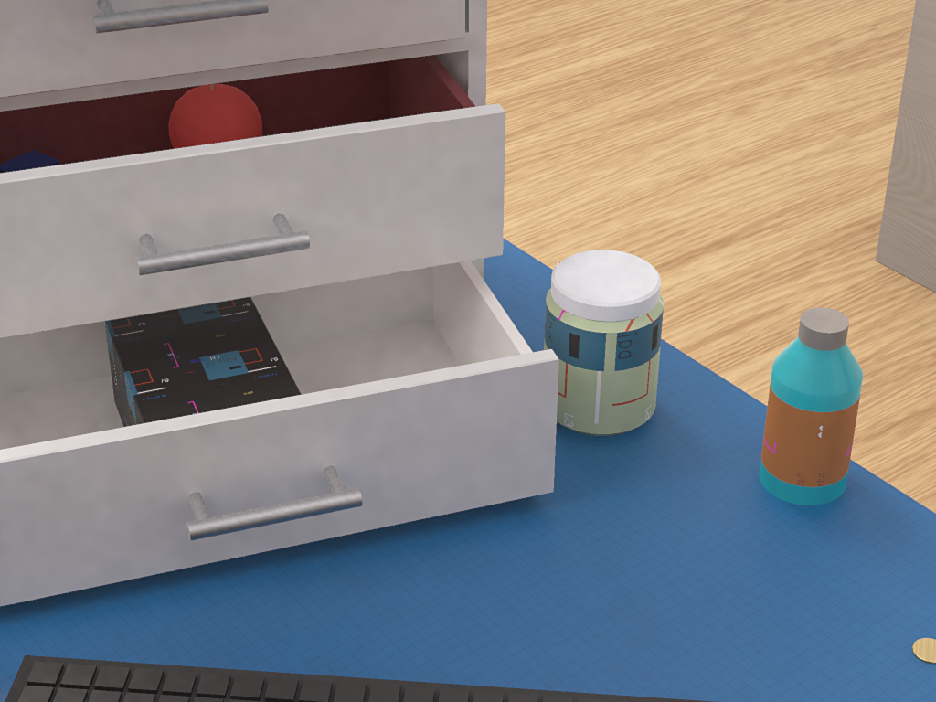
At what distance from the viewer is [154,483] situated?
1.01 meters

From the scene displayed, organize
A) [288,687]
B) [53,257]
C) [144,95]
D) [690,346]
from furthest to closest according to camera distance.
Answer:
[690,346]
[144,95]
[53,257]
[288,687]

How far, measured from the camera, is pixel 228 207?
41.24 inches

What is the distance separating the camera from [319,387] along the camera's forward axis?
121.1 cm

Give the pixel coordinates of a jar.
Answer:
[605, 340]

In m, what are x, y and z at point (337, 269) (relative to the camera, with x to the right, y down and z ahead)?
(-0.082, -0.051, 1.096)

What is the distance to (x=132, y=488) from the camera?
100.7cm

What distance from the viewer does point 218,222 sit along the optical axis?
41.36 inches

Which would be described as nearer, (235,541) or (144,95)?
(235,541)

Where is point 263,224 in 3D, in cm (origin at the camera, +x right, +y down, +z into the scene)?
(-12.4, -7.7, 106.1)

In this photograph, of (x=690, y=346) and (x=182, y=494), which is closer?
(x=182, y=494)

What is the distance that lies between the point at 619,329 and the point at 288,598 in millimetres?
278

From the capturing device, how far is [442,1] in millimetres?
1109

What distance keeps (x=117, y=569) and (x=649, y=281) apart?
0.39 meters

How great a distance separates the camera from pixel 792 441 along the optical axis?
1.11 metres

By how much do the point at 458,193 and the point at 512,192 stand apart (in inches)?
86.95

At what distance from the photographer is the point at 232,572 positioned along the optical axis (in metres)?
1.07

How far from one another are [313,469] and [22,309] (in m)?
0.20
